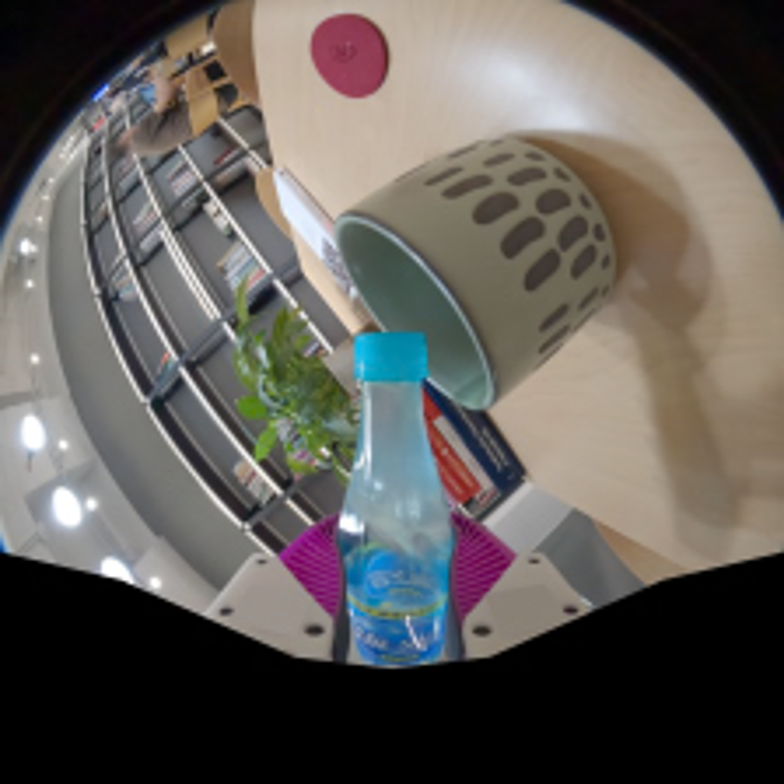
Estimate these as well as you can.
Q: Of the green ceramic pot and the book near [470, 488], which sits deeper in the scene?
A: the book
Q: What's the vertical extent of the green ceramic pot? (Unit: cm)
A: 9.0 centimetres
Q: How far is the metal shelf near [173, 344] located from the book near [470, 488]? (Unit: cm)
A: 201.8 centimetres
